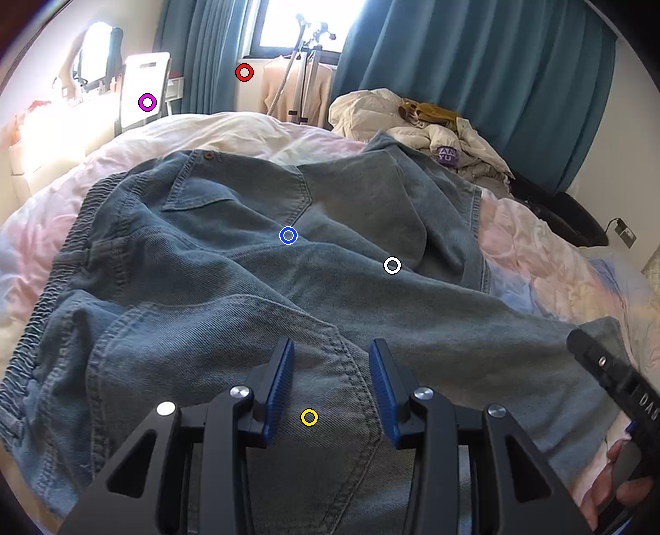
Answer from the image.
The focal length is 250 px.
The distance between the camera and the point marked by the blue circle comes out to 21 cm.
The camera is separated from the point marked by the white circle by 23 cm.
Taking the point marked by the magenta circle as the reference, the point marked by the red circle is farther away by 39 cm.
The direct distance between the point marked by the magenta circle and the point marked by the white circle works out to 133 cm.
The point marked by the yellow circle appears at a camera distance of 10 cm.
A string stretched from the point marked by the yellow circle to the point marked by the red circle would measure 178 cm.
